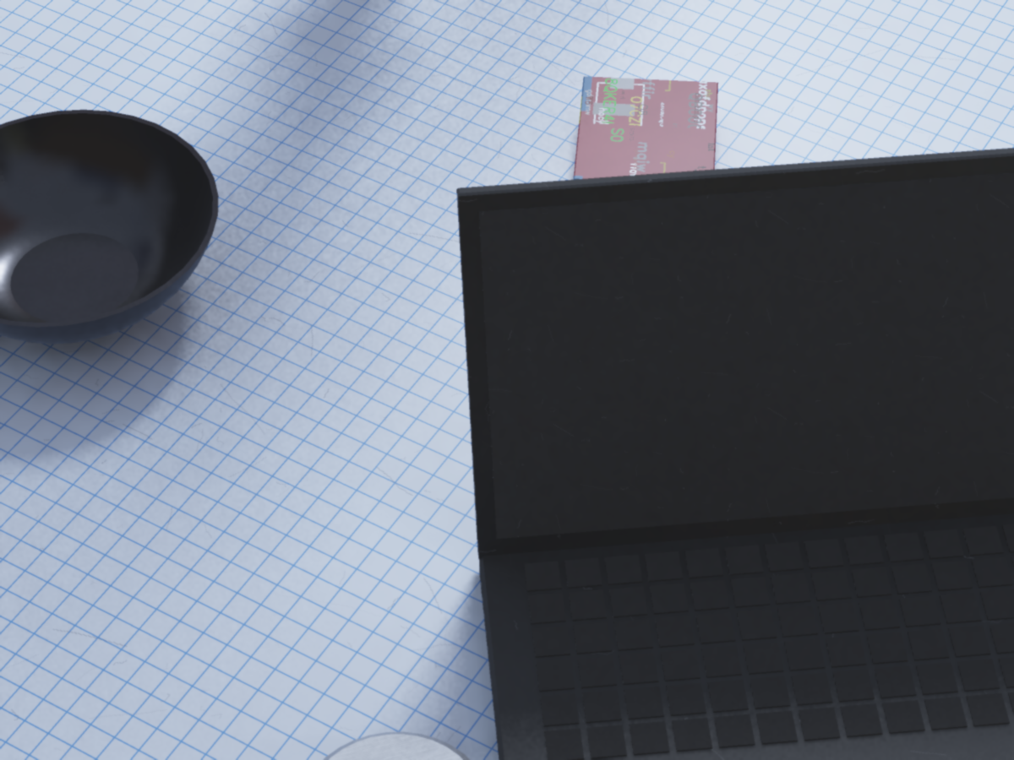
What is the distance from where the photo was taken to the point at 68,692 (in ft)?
3.712

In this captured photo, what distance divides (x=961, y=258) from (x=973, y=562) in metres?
0.148

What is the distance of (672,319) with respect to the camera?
111.5 cm

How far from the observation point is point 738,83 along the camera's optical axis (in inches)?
55.55

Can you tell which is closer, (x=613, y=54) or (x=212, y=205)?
(x=212, y=205)

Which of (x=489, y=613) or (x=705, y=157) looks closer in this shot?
(x=489, y=613)

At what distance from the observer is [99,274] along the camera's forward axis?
4.293 ft

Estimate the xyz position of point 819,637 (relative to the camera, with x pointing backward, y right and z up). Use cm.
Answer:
(-113.1, 14.3, -11.8)

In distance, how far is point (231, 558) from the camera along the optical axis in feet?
3.880

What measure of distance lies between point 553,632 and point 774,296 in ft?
0.602

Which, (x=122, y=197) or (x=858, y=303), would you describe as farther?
(x=122, y=197)

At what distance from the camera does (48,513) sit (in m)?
1.203

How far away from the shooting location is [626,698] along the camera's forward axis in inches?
43.64

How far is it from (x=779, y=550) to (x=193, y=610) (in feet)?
0.909

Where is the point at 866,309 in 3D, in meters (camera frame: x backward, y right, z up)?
(-1.121, 0.163, 0.032)

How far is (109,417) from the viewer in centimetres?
124.5

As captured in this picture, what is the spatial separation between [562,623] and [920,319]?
215 millimetres

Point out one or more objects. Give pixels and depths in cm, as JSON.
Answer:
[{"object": "bowl", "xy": [96, 222], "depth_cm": 133.4}, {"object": "box", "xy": [645, 127], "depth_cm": 134.7}]
